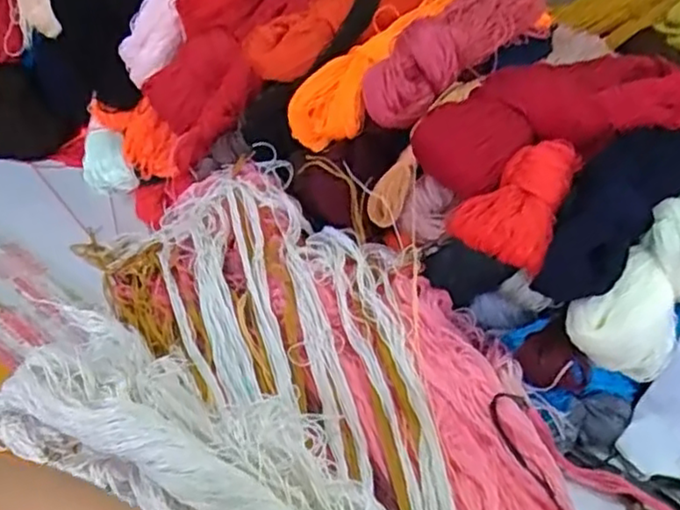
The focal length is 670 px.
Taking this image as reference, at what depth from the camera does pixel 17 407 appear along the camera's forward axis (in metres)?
0.514

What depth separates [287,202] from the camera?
2.169ft

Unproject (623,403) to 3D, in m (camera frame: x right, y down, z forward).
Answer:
(0.241, 0.128, 0.593)

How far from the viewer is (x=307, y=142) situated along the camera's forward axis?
67.0 centimetres

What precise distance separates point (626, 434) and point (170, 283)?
441 millimetres

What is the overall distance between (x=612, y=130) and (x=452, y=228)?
177 mm

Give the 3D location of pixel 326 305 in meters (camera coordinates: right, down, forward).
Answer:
(-0.013, 0.047, 0.619)

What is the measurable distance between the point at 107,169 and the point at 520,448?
638 mm

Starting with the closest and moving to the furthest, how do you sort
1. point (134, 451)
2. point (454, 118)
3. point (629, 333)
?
point (134, 451) → point (629, 333) → point (454, 118)

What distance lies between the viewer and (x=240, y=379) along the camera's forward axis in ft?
1.889

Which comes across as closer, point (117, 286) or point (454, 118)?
point (454, 118)

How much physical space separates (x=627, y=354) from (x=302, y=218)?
0.311 m

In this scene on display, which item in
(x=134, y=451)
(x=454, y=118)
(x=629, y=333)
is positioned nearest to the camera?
(x=134, y=451)

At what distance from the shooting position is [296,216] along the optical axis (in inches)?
26.18

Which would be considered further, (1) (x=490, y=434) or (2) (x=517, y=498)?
(1) (x=490, y=434)

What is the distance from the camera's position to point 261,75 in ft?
2.328

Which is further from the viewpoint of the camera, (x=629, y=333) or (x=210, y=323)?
(x=210, y=323)

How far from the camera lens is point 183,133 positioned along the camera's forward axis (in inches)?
31.06

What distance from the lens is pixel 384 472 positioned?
0.483 meters

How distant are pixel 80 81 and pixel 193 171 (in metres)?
0.365

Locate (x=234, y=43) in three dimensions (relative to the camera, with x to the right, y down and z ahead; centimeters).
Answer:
(-12.3, -24.5, 78.0)

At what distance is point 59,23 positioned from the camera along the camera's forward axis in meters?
0.892

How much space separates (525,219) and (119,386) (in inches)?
14.03
